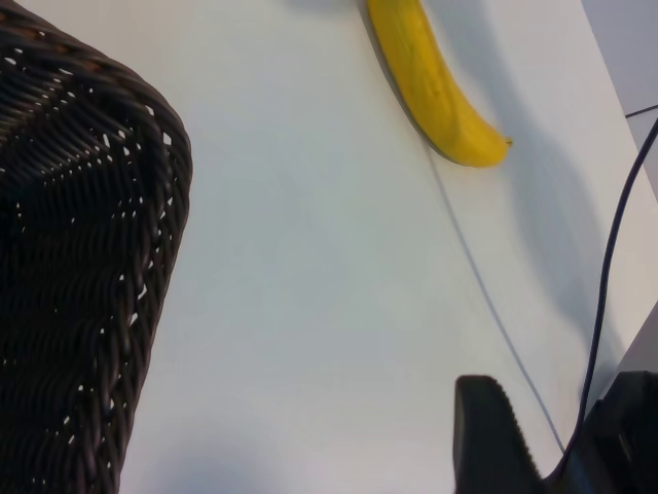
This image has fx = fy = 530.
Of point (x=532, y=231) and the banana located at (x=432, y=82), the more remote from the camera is point (x=532, y=231).
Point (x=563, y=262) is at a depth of 595 millimetres.
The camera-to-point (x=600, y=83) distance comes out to 757 millimetres.
